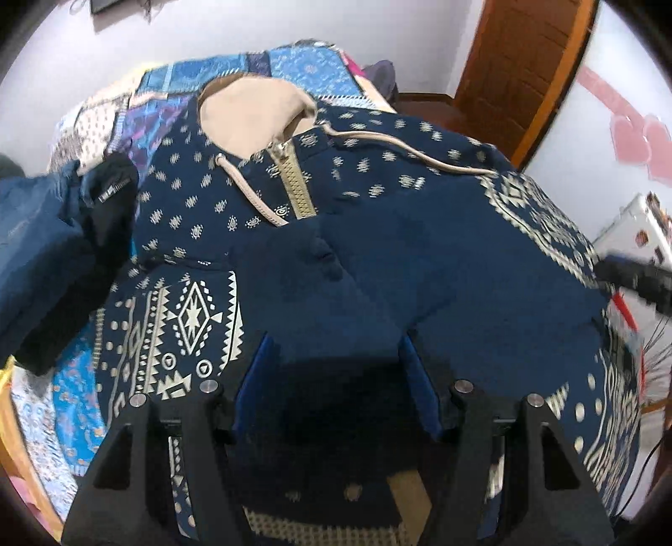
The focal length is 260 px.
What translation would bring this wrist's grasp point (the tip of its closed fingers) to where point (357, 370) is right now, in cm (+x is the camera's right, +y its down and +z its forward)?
(1.0, 1.1, -1.8)

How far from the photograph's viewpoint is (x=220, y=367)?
13.7cm

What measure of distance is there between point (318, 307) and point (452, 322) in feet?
0.232

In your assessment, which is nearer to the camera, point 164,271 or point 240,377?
point 240,377

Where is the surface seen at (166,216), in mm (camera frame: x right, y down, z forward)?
(-137, -43, 172)

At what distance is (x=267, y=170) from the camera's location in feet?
0.542

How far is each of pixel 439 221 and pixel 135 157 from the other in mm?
375

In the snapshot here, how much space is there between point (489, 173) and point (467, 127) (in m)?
1.849

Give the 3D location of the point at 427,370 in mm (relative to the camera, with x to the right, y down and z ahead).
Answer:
(32, 36, 83)

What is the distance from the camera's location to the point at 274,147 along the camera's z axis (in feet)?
0.525

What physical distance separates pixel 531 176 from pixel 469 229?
1.212 metres

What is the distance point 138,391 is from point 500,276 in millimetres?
256

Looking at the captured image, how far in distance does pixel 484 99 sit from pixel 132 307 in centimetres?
219.1

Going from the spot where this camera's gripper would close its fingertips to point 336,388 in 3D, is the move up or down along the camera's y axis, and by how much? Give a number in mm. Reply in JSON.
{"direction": "down", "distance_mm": 20}

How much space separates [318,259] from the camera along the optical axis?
14.4 centimetres

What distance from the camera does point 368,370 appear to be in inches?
4.40

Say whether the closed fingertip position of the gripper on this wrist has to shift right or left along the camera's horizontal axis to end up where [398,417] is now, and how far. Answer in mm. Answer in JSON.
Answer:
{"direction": "right", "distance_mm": 28}

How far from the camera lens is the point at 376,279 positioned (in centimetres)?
13.8

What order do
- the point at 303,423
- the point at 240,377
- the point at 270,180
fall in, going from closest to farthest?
the point at 240,377, the point at 303,423, the point at 270,180

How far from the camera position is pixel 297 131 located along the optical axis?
7.40 inches

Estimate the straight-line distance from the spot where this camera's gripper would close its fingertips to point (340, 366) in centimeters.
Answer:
1.9

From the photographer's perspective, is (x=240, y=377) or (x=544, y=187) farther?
(x=544, y=187)

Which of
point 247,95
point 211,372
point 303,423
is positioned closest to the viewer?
point 303,423

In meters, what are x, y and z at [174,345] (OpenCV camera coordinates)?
(-0.109, 0.050, 0.144)

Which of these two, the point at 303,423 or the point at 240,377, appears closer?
the point at 240,377

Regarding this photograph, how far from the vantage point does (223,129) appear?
0.197 m

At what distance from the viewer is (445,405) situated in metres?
0.067
